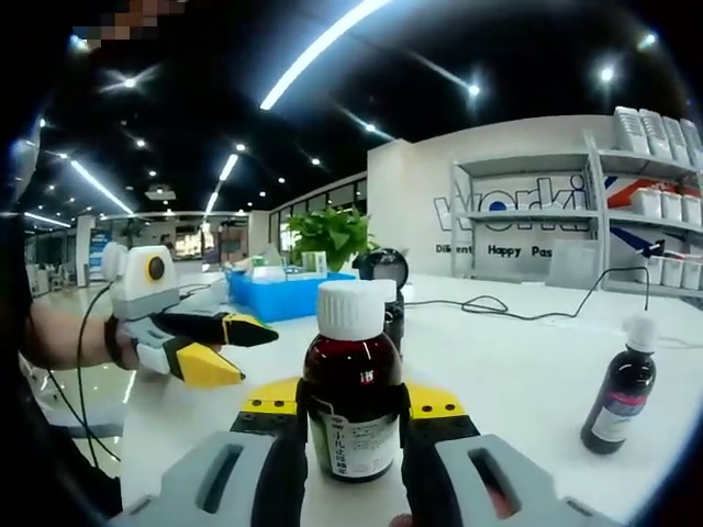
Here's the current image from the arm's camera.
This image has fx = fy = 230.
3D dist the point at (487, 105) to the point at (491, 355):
296.3 centimetres
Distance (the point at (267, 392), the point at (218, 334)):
13.7 centimetres
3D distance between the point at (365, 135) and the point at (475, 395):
369.6 centimetres
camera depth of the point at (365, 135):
315.2 centimetres
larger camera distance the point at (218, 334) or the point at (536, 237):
The point at (536, 237)
